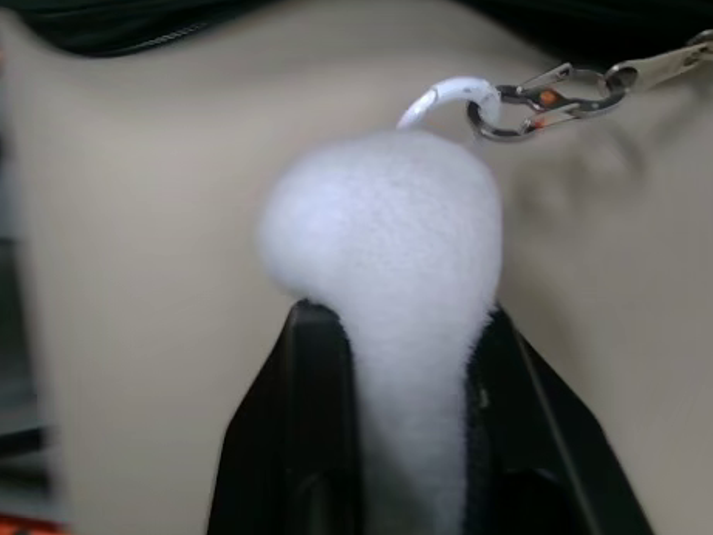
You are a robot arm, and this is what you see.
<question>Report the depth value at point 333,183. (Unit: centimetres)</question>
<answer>7.7 cm</answer>
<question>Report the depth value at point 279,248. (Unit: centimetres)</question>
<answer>7.9 cm</answer>
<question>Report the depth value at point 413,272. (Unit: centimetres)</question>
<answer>7.1 cm</answer>
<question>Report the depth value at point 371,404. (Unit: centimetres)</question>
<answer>7.0 cm</answer>
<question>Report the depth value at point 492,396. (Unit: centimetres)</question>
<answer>6.5 cm</answer>
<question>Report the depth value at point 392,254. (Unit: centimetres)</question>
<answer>7.1 cm</answer>
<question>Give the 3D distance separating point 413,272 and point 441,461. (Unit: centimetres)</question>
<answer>2.1 cm</answer>
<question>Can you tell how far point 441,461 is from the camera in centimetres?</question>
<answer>7.0 cm</answer>
